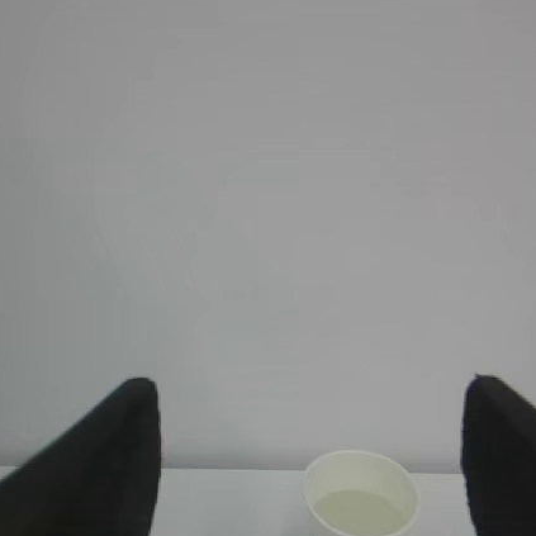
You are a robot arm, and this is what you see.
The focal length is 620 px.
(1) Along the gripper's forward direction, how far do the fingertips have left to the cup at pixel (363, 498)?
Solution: 0.287 m ahead.
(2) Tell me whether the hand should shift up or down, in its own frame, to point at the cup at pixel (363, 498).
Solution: It's down in the gripper's frame.
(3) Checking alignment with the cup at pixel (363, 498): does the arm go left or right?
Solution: Hmm, right.
